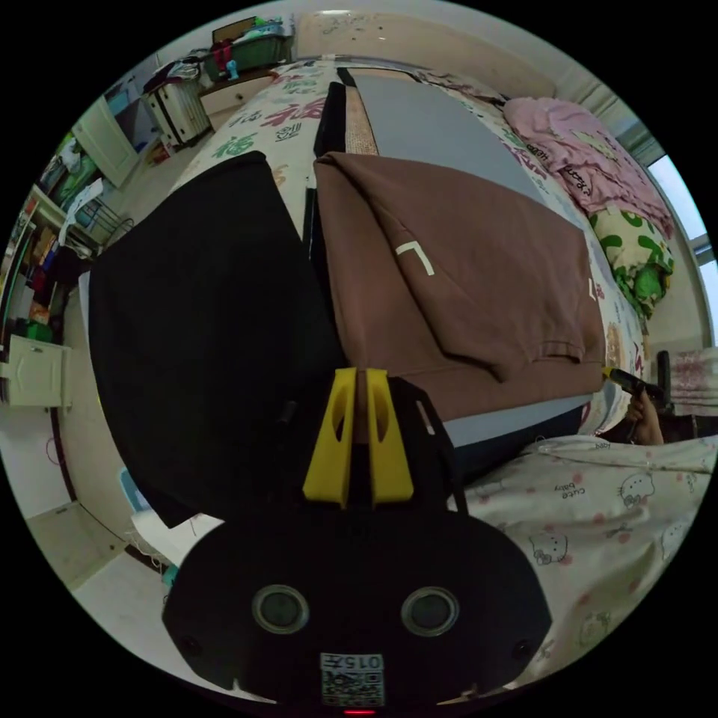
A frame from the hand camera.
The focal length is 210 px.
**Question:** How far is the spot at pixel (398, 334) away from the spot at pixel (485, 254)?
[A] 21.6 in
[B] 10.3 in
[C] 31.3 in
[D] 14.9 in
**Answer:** [B] 10.3 in

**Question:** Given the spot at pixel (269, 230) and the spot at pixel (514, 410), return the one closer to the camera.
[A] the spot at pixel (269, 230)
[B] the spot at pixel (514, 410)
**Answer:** [A] the spot at pixel (269, 230)

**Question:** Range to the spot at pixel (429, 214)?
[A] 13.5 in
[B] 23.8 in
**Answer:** [A] 13.5 in

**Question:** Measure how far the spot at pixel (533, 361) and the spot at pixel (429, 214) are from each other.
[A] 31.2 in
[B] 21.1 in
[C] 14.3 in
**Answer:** [C] 14.3 in

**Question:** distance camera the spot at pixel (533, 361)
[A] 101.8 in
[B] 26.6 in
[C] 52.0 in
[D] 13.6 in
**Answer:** [D] 13.6 in

